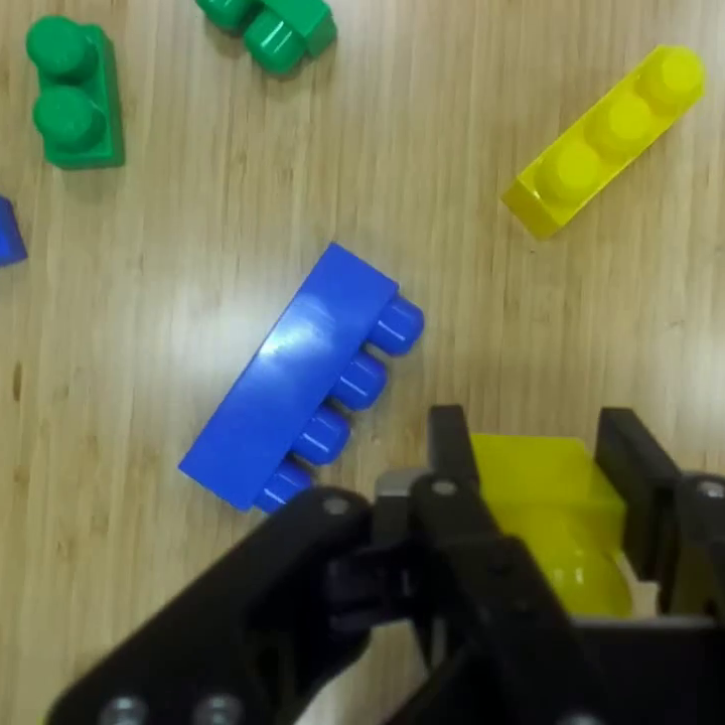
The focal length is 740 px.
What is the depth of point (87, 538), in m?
0.36
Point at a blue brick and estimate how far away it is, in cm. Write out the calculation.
Position in the image: (292, 379)
Endpoints: (229, 503), (384, 276)
Span in the image = sqrt((384 - 229)^2 + (503 - 276)^2) = 275 px
Physical span: about 12.5 cm
Depth = focal length * physical span / span in the image = 740 * 12.5 / 275 = 33.6 cm
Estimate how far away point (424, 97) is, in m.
0.37
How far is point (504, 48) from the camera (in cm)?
37.7
